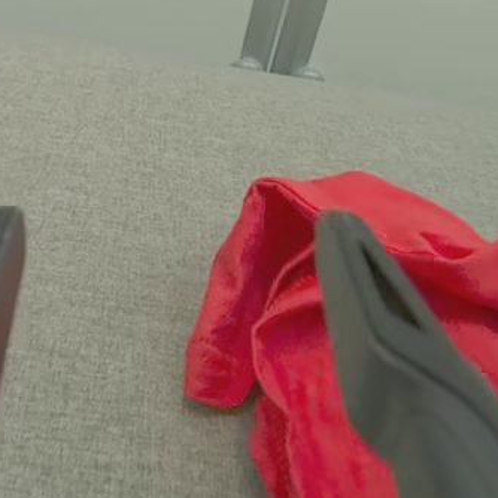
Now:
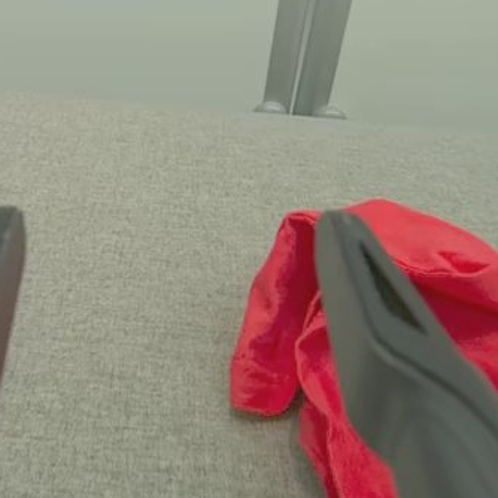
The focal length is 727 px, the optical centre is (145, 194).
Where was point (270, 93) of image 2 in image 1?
[248, 47]
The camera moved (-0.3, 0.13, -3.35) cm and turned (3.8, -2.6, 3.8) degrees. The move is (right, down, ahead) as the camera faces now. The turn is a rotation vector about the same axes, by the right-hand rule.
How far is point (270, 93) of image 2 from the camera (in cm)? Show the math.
Same point in image 1: (248, 47)
Lens distortion: small
With the camera's turn undone = (248, 47) rotated by (-3.8, 2.6, -3.8) degrees = (272, 88)
Shift in y = 88 - 93 = -5 px, too small to triangulate
Depth ≈ 80.7 cm
